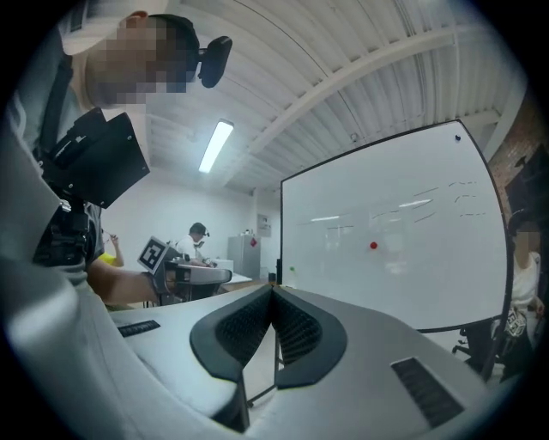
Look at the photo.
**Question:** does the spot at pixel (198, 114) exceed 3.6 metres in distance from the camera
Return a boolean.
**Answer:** False

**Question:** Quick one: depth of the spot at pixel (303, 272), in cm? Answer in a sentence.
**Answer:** In camera coordinates, the spot at pixel (303, 272) has a depth of 80 centimetres.

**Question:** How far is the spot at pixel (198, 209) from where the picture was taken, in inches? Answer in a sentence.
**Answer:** Seen from the camera, the spot at pixel (198, 209) lies at a depth of 118 inches.

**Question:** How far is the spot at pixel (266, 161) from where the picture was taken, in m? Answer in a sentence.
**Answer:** The spot at pixel (266, 161) has a depth from the camera of 2.84 metres.

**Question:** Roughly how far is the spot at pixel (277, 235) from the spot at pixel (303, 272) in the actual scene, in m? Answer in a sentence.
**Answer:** In the real scene, the spot at pixel (277, 235) and the spot at pixel (303, 272) are separated by 3.44 metres, point to point.

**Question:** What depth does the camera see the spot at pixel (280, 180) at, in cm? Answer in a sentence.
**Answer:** From where the picture was taken, the spot at pixel (280, 180) is about 376 centimetres away.

